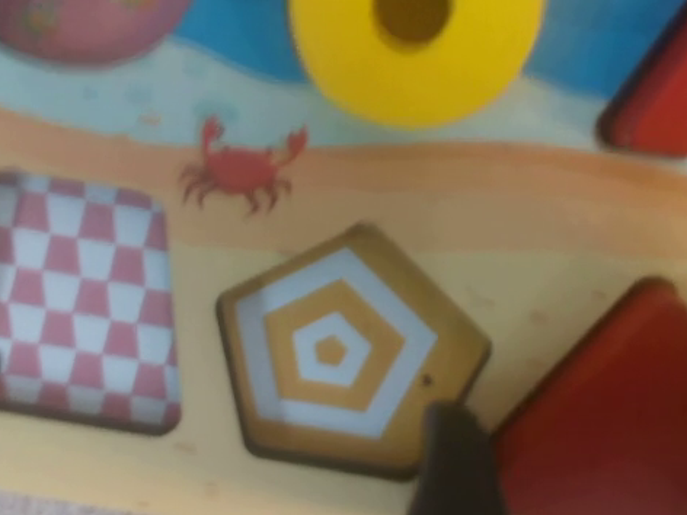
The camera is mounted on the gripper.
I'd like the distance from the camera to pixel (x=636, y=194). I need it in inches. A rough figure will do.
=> 4 in
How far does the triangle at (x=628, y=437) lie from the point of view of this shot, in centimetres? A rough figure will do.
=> 12 cm
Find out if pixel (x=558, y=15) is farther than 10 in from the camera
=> Nope
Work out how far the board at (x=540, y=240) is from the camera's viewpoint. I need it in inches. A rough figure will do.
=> 5 in
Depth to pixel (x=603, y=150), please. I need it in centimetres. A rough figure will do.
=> 11 cm
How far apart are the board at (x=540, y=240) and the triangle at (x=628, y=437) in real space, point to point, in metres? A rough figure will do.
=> 0.03 m
